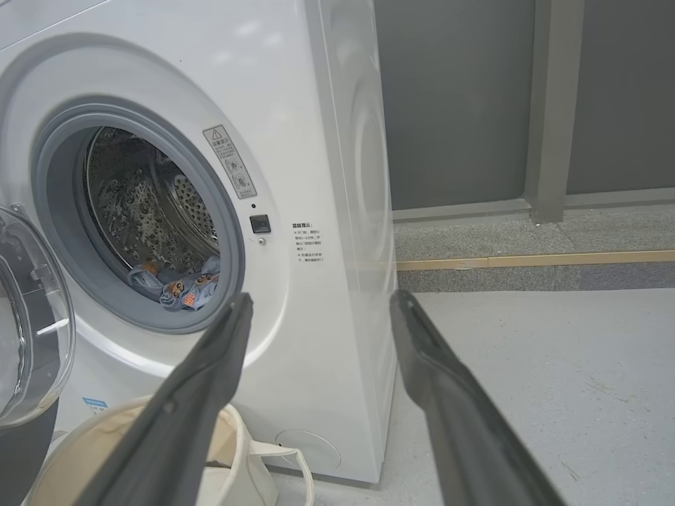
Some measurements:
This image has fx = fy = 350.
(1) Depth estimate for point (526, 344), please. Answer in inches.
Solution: 33.9 inches
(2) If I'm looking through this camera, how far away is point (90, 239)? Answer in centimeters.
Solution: 56.2 centimeters
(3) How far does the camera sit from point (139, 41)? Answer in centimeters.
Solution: 33.5 centimeters
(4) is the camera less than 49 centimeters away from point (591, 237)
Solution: no
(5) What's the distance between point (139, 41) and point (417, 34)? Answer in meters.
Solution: 0.946 meters
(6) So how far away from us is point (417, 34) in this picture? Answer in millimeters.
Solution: 1043 millimeters
